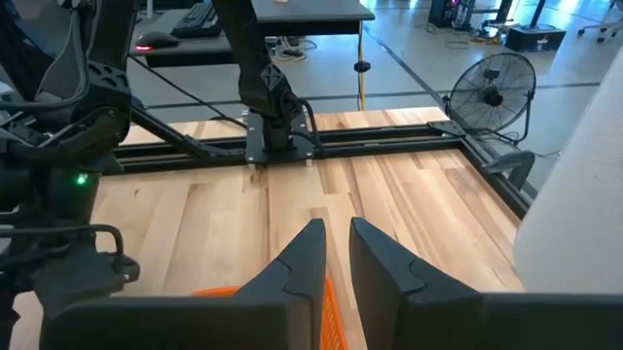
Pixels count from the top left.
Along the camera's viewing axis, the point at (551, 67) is 342.5 centimeters out.
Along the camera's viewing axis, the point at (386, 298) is 7.1 centimeters out.
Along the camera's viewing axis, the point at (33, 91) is 46.4 centimeters out.
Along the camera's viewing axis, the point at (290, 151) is 59.7 centimeters out.
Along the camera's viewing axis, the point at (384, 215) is 49.8 centimeters out.
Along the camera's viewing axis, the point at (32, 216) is 27.6 centimeters out.
